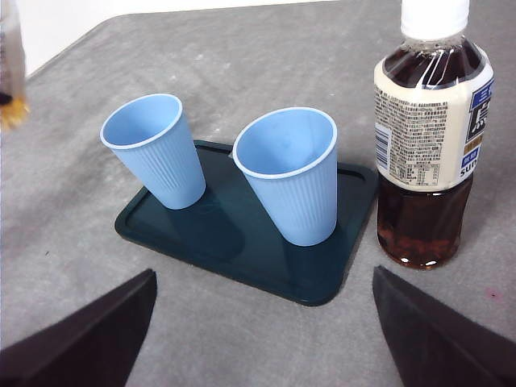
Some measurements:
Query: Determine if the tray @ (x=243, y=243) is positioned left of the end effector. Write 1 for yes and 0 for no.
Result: 1
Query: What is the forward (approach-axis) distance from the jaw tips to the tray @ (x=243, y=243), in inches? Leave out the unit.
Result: 8.1
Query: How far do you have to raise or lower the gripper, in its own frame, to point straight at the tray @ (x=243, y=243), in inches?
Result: down by 4.0
